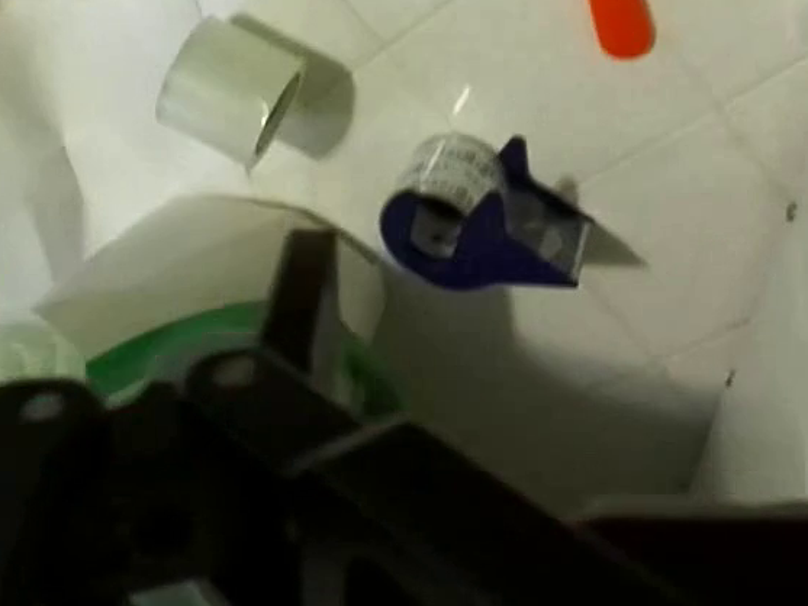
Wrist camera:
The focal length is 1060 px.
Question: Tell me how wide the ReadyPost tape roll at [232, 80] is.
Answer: Approximately 5.4 cm

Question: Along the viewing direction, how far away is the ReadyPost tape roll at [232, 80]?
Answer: Approximately 47.5 cm

